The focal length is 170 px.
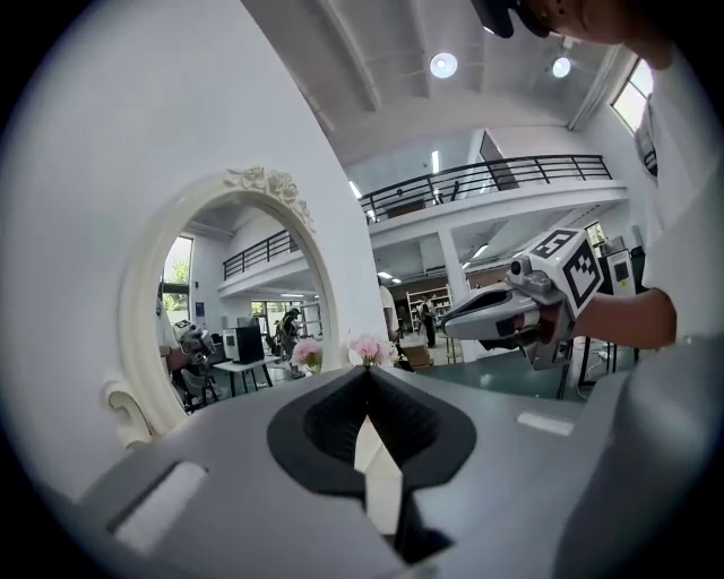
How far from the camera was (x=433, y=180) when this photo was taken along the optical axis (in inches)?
122.24

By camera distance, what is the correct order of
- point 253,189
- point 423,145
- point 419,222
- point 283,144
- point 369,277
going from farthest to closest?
point 423,145
point 419,222
point 369,277
point 283,144
point 253,189

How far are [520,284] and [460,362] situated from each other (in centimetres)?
310.6

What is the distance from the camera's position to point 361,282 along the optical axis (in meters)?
0.89

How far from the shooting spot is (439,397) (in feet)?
0.21

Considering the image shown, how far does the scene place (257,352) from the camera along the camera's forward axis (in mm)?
2088

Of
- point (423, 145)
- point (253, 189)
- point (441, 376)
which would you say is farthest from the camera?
point (423, 145)

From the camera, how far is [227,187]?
23.8 cm

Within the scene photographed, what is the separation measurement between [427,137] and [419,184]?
1287 millimetres

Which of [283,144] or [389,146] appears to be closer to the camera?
[283,144]

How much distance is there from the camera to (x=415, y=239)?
2919mm

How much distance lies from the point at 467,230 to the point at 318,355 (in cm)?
334.4

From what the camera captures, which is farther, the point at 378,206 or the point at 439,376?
the point at 378,206

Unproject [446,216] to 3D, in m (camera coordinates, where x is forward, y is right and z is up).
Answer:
(2.661, 1.408, 1.206)

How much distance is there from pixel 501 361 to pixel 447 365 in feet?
2.90

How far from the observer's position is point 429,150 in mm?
3336

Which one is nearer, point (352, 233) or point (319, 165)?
point (319, 165)

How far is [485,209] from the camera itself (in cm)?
245.1

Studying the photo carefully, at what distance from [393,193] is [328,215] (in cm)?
330.6

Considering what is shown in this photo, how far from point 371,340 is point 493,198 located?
11.090 ft

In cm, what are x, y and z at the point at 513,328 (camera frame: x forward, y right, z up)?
(14.4, 15.6, -4.4)

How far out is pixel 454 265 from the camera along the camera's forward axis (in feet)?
8.59

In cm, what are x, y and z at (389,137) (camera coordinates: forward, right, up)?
(309.2, 56.8, 334.2)
